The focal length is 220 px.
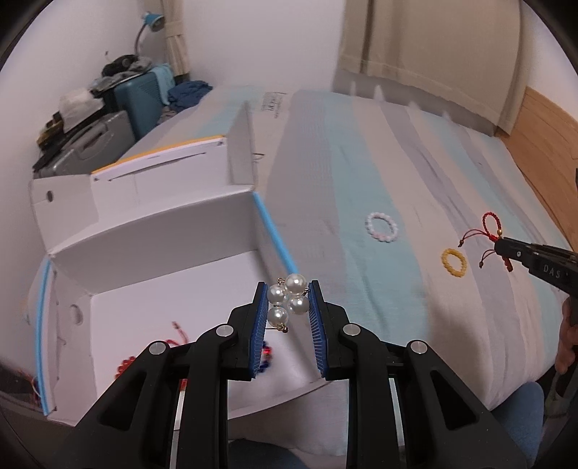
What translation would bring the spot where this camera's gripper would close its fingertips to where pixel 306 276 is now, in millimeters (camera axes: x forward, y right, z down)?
(202, 29, 24)

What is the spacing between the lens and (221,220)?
28.9 cm

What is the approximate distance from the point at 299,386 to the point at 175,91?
126.6cm

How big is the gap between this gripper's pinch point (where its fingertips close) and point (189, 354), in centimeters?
7.3

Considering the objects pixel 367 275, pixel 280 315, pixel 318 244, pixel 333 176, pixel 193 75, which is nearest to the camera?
pixel 280 315

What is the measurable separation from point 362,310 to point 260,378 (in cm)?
17.2

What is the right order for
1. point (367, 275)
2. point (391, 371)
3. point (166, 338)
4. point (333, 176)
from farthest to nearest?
point (333, 176), point (367, 275), point (166, 338), point (391, 371)

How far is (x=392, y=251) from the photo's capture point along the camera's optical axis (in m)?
0.369

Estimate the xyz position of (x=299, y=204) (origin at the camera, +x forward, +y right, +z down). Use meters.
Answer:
(0.440, 0.025, -0.065)

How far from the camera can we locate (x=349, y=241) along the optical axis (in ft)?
1.250

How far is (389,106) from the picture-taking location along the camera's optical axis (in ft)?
3.033

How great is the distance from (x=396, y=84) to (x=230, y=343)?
138.6 centimetres

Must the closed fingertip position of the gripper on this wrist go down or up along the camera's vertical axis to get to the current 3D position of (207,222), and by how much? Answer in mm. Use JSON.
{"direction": "up", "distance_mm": 54}

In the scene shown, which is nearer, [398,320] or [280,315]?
[280,315]

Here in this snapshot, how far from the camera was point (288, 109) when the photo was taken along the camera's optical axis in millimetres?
836

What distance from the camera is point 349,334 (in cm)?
7.2

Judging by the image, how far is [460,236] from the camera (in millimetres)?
403

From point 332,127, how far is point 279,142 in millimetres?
248

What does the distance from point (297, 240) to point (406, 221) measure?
24.6 centimetres

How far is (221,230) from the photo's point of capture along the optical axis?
0.302 m

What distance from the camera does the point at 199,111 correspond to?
836 millimetres

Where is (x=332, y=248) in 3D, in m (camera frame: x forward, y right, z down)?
(0.370, 0.076, 0.019)

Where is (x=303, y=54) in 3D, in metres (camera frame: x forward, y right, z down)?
(0.863, 0.087, -0.951)

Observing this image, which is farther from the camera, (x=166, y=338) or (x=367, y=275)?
(x=367, y=275)

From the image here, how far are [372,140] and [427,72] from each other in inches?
26.11

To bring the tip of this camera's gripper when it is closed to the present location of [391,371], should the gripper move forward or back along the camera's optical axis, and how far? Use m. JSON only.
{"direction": "back", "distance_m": 0.070}

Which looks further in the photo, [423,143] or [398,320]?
[423,143]
